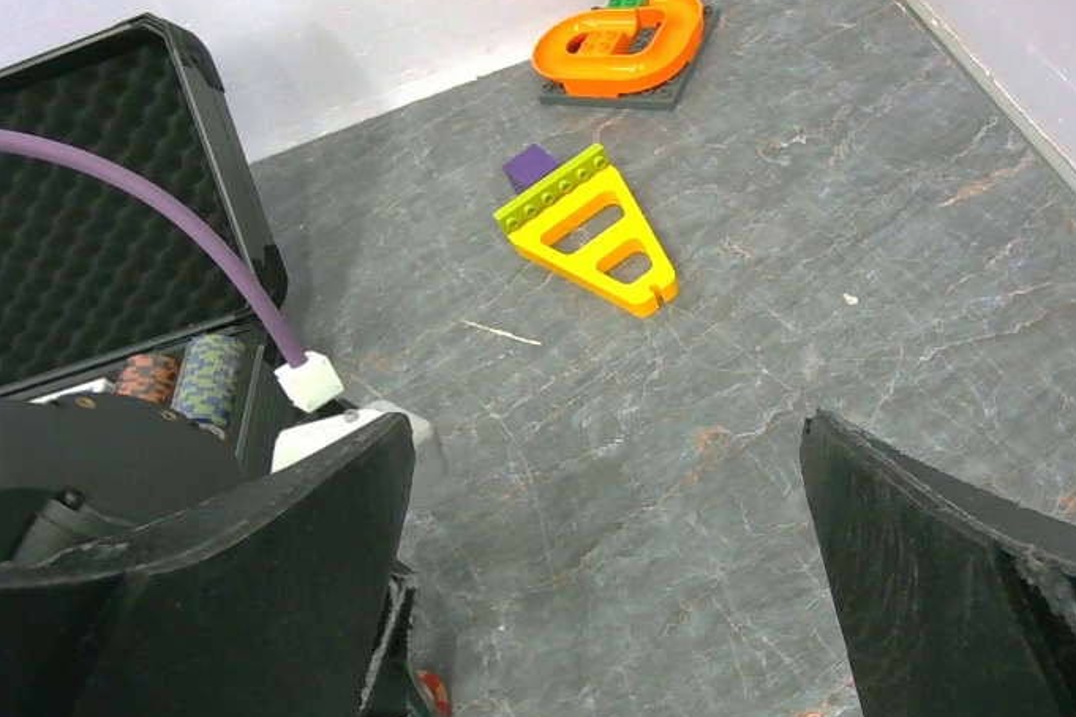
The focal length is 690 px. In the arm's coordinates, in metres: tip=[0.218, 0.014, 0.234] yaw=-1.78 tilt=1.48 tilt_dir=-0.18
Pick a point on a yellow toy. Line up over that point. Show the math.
Yellow toy: pixel (580, 188)
Going straight down, the gripper lands at: (734, 634)
Offset right in the image ≈ -0.082 m
Offset up in the image ≈ 0.311 m
Image right, in the arm's axes = (cos(yaw), sin(yaw)) = (cos(-1.78), sin(-1.78)) = (-0.208, -0.978)
Image up, in the arm's axes = (-sin(yaw), cos(yaw)) = (0.978, -0.208)
Move = offset right × image right + offset up × image up = -0.082 × (-0.208, -0.978) + 0.311 × (0.978, -0.208) = (0.321, 0.016) m
Target = tip + move = (0.218, 0.014) + (0.321, 0.016) = (0.539, 0.030) m
Length of the move = √(0.321² + 0.016²) = 0.321 m
Lined up before the move (within 0.02 m)? 0.321 ≥ 0.02, so no
